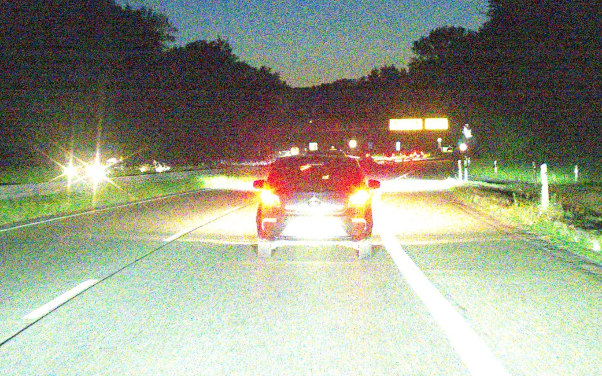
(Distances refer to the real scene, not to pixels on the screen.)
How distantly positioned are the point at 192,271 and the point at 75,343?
295 inches

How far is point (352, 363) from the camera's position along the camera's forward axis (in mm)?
11163

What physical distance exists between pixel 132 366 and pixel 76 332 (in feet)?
6.87

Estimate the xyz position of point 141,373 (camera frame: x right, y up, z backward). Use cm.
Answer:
(-112, -129, -1061)

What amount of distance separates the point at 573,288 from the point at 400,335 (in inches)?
201

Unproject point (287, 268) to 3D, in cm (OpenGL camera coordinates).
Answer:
(-18, -106, -2007)

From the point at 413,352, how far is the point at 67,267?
9.22 m

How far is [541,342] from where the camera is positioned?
12.6 meters

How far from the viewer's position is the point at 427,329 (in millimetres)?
13350

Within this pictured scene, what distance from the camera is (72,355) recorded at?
1152 centimetres

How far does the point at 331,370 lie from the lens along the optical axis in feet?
35.7

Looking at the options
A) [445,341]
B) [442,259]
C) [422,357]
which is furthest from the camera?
[442,259]

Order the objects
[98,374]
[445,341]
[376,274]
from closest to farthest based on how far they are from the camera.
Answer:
[98,374] → [445,341] → [376,274]

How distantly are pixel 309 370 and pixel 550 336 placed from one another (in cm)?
298

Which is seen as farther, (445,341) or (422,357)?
(445,341)

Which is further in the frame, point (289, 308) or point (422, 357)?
point (289, 308)

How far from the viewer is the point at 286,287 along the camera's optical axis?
17456 millimetres

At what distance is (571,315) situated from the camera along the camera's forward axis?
1460cm

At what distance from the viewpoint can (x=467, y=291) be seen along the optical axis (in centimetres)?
1700

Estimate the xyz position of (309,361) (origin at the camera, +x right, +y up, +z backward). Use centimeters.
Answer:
(7, -129, -1132)

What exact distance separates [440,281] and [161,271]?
12.2ft

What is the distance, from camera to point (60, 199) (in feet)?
128

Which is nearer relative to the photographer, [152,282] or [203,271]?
[152,282]
